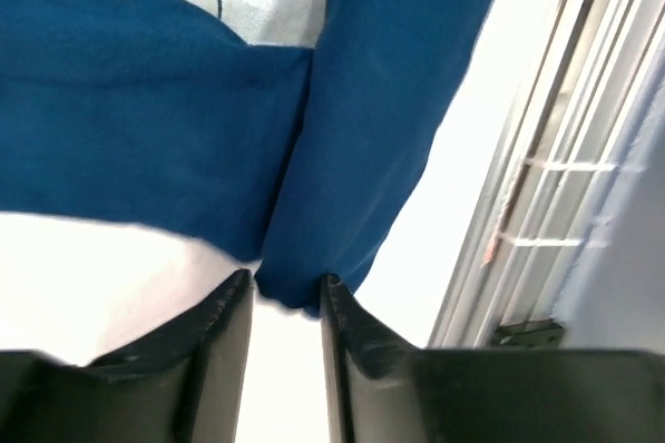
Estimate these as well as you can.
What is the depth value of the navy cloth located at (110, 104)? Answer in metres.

0.135

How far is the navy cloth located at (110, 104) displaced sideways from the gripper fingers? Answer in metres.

left by 0.054

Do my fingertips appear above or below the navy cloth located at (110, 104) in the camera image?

below

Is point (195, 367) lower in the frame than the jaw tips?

yes

